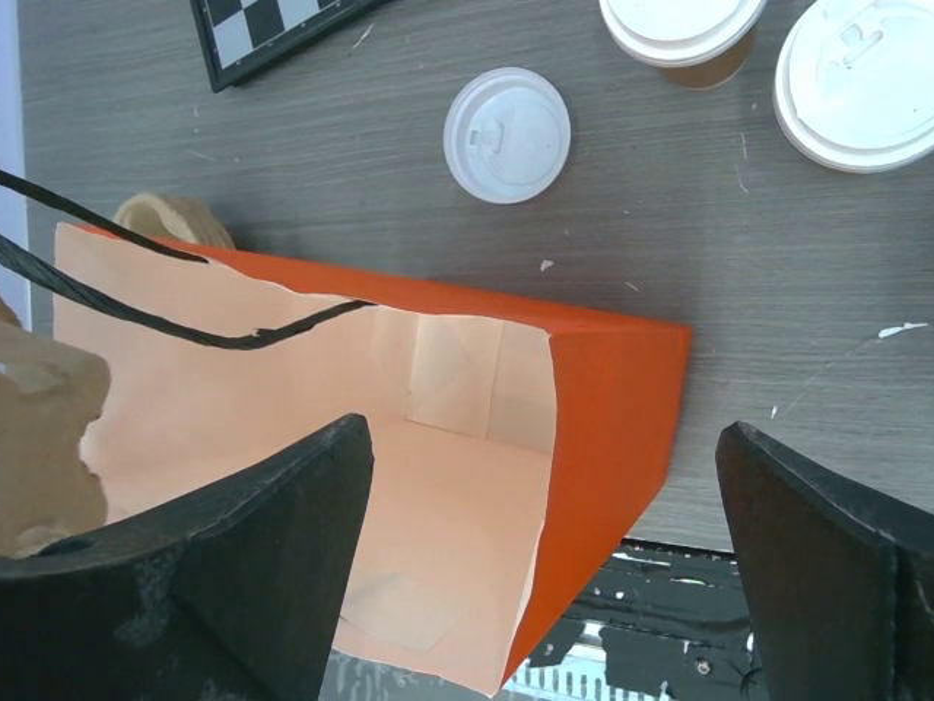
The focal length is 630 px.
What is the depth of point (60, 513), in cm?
17.6
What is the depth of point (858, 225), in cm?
38.2
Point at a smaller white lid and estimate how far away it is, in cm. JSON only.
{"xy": [673, 32], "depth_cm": 31.8}
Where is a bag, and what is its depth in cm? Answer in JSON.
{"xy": [514, 393], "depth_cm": 46.9}
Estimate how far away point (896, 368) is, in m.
0.380
